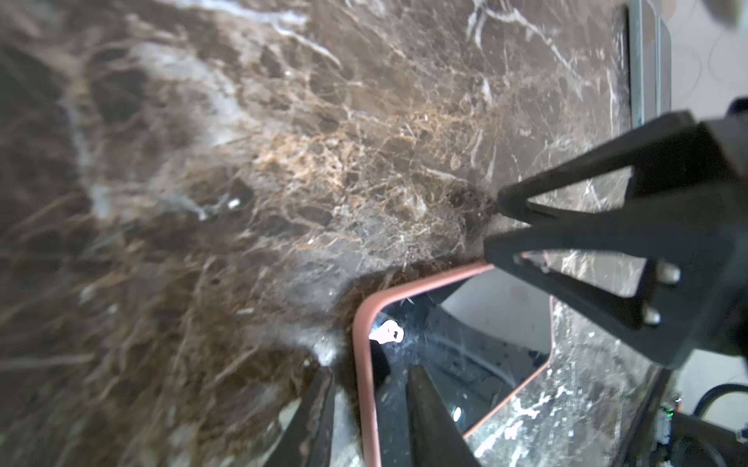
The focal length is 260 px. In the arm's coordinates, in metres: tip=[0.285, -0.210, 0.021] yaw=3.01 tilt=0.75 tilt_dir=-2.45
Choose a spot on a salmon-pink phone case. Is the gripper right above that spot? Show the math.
Salmon-pink phone case: pixel (361, 364)
Going straight down, the gripper lands at: (362, 380)
Gap right in the picture ≈ 0.000 m
Gap up in the picture ≈ 0.005 m
Picture right, in the arm's axes = (cos(yaw), sin(yaw)) = (cos(3.01), sin(3.01)) = (-0.991, 0.131)
Picture up, in the arm's axes = (-sin(yaw), cos(yaw)) = (-0.131, -0.991)
Move = gap right · picture right + gap up · picture up = 0.000 · (-0.991, 0.131) + 0.005 · (-0.131, -0.991) = (-0.001, -0.005) m
Target = tip + move = (0.285, -0.210) + (-0.001, -0.005) = (0.284, -0.215) m
Distance to move = √((-0.001)² + (-0.005)²) = 0.005 m
Lined up (within 0.02 m)? 0.005 < 0.02, so yes
